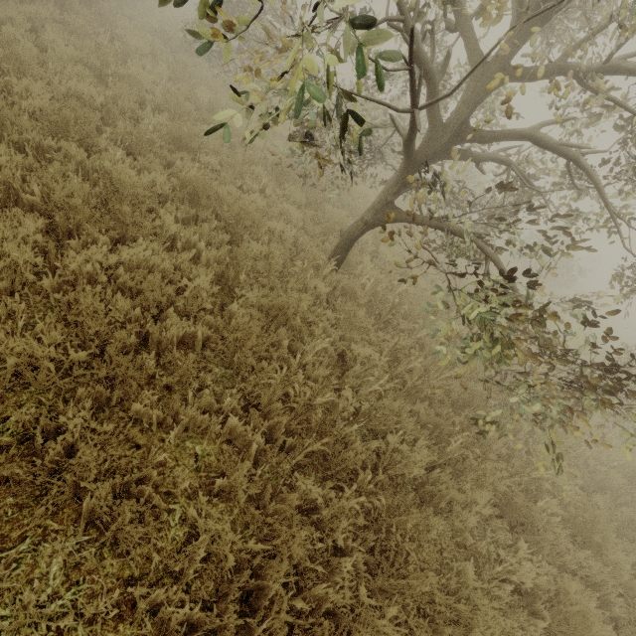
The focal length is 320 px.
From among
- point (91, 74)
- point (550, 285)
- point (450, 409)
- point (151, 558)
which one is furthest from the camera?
point (550, 285)

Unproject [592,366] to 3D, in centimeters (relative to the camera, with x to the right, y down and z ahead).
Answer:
(302, 53, 350)

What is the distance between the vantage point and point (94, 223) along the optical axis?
4098 millimetres

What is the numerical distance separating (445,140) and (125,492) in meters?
5.41

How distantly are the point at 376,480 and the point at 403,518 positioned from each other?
48 centimetres

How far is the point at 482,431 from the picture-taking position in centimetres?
410

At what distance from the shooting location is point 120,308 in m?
3.19

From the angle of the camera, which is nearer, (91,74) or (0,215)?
(0,215)

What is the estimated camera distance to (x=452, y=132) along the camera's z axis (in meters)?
4.36

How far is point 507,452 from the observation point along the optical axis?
4.90m

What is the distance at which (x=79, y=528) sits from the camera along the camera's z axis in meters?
2.22

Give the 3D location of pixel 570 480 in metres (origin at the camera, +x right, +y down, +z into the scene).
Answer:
(4.28, 2.75, 5.38)

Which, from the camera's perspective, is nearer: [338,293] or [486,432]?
[486,432]

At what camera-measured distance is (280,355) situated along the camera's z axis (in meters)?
4.09

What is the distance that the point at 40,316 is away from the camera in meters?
3.05

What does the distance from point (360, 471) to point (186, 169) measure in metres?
5.27

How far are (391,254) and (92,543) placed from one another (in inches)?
283

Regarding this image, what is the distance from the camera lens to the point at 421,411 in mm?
4457

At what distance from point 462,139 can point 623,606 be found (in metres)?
6.44

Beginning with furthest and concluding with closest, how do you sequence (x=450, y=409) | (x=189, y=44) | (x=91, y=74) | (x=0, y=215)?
1. (x=189, y=44)
2. (x=91, y=74)
3. (x=450, y=409)
4. (x=0, y=215)

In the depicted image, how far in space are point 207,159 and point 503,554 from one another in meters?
7.94

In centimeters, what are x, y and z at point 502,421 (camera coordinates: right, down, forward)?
(317, 179, 547)
